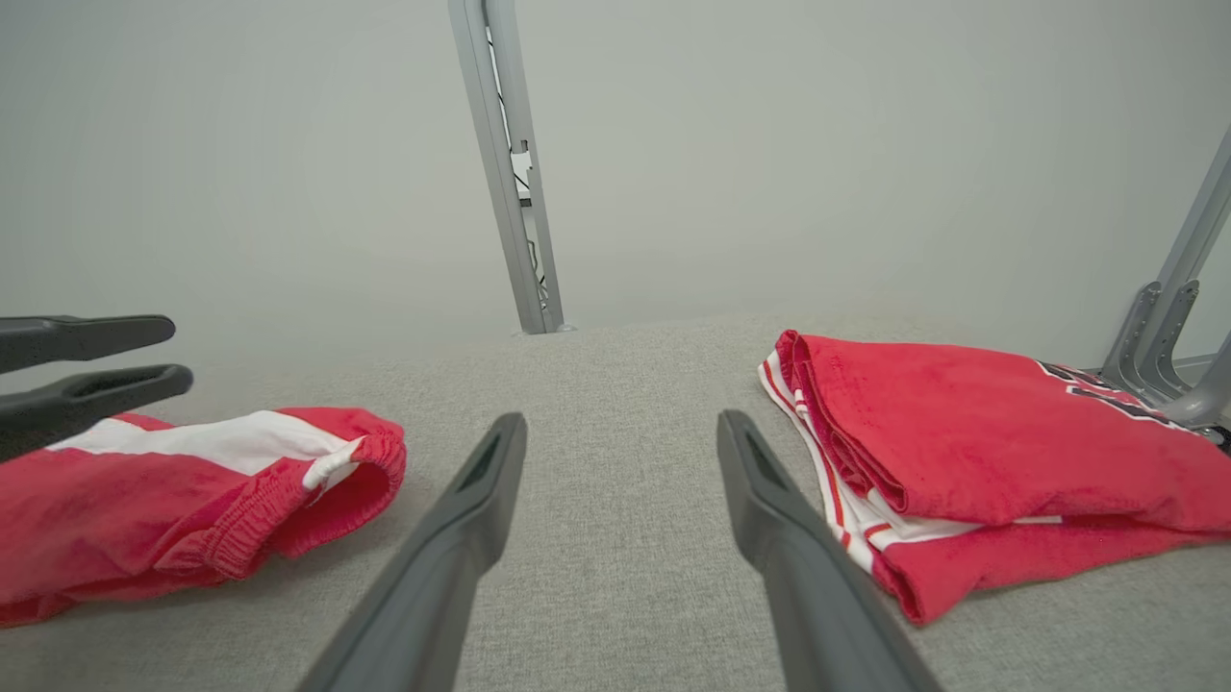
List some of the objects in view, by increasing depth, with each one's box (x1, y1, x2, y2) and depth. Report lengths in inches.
- folded red shirt: [0, 408, 406, 627]; 7.8 in
- folded red shirt: [759, 331, 1231, 624]; 7.9 in

